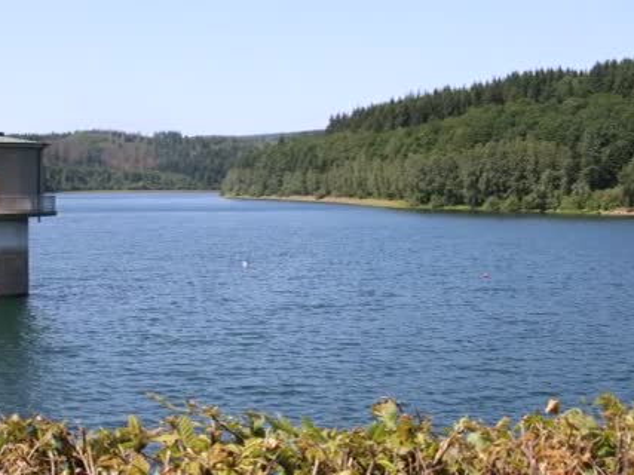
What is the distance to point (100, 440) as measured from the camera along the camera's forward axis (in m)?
8.48

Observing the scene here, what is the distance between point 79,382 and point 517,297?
33981 mm

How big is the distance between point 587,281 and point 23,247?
128 ft

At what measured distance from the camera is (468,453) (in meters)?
8.47

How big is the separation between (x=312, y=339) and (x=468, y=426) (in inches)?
1590

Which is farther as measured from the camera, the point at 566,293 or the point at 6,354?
the point at 566,293

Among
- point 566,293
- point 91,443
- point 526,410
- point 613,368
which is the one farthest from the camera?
point 566,293

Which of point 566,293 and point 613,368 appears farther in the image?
point 566,293

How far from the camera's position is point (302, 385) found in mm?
38340

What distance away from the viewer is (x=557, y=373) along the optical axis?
4085 centimetres

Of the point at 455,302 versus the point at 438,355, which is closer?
the point at 438,355

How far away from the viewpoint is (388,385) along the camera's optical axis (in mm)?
38259

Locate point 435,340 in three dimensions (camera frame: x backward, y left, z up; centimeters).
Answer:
(-4861, -535, -465)

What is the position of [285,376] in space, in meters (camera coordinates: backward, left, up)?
(-39.92, 1.16, -5.15)

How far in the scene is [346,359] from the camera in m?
43.3

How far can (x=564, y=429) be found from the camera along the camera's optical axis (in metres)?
8.62

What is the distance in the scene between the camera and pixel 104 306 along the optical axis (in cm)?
6065

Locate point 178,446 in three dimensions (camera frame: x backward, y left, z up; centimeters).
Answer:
(-863, 111, -167)

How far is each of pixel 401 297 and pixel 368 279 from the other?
447 inches

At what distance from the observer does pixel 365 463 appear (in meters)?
8.28

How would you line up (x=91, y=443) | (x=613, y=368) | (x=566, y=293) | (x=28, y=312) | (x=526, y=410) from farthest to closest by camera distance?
1. (x=566, y=293)
2. (x=28, y=312)
3. (x=613, y=368)
4. (x=526, y=410)
5. (x=91, y=443)

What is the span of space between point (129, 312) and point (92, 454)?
50.6 m

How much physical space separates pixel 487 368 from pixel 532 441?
110 ft
